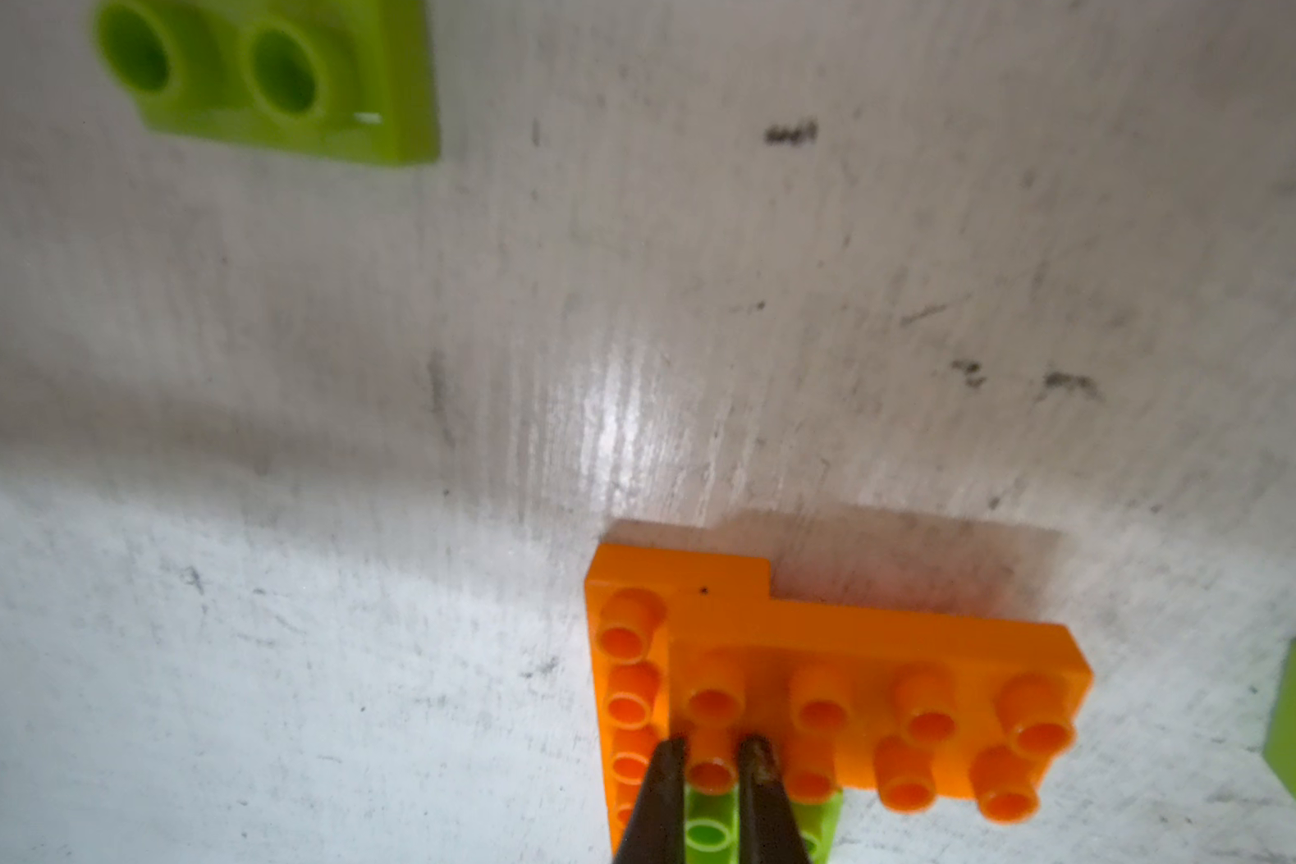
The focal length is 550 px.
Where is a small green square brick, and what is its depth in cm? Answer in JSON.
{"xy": [276, 65], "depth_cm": 6.3}
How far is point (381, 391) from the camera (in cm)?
9.3
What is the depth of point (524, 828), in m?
0.149
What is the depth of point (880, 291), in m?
0.080
